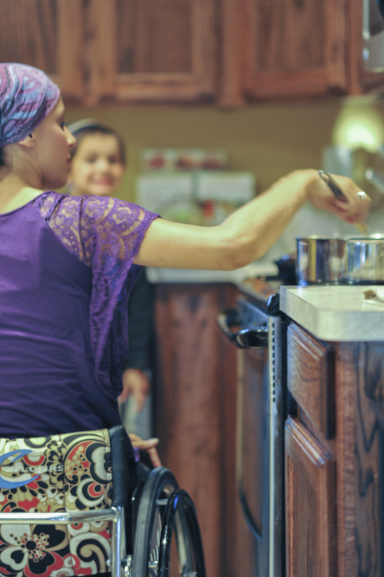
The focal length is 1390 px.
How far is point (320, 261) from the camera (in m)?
2.33
